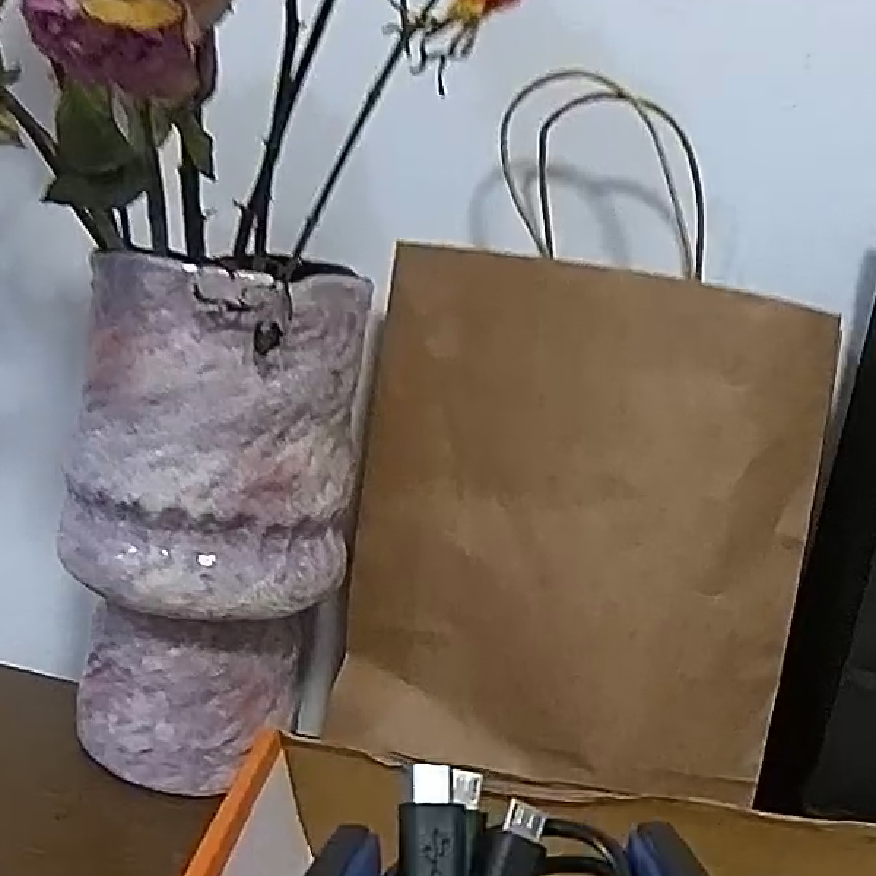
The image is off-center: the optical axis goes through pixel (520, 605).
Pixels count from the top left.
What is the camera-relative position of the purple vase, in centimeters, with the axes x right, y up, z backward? -11.6, 5.6, -42.4
